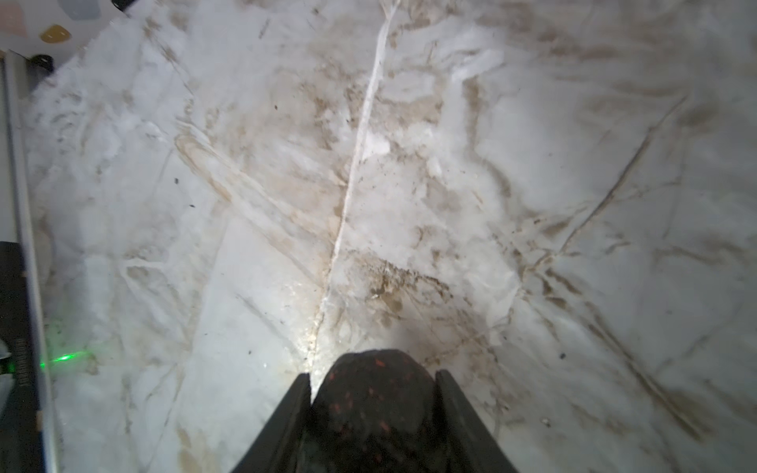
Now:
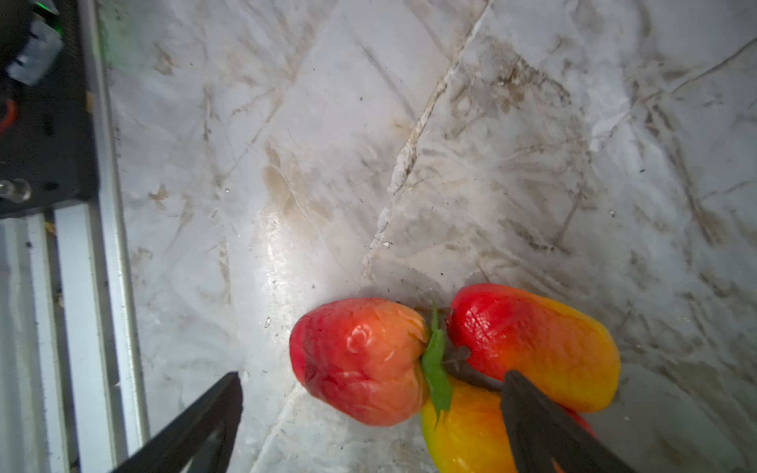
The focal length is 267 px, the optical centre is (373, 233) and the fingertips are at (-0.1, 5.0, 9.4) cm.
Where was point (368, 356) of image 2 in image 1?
out of view
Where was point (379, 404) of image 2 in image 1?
out of view
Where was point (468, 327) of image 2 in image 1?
out of view
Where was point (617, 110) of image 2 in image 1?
[506, 289]
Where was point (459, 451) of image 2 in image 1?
out of view
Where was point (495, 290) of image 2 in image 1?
out of view
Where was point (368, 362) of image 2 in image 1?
out of view
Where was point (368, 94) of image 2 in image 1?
[254, 345]
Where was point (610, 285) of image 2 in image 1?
out of view
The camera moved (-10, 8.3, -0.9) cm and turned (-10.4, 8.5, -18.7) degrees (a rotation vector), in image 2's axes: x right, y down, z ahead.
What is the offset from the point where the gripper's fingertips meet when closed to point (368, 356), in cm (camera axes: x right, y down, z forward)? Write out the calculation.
Match in image 1: out of view, so can't triangulate
Estimated depth ≈ 10.6 cm
Right of the camera ≈ -0.2 cm
Down from the camera ≈ 4.6 cm
From the fingertips = (right, down, depth) - fingertips = (-0.2, 4.6, 10.6) - (-0.1, 5.0, 9.4) = (-0.1, -0.4, 1.2) cm
Between the fingers? maybe
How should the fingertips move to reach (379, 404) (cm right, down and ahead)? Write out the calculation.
Match in image 1: out of view, so can't triangulate
Estimated depth ≈ 10.5 cm
Right of the camera ≈ 0.3 cm
Down from the camera ≈ 6.3 cm
From the fingertips = (right, down, depth) - fingertips = (0.3, 6.3, 10.5) - (-0.1, 5.0, 9.4) = (0.4, 1.3, 1.1) cm
Between the fingers? maybe
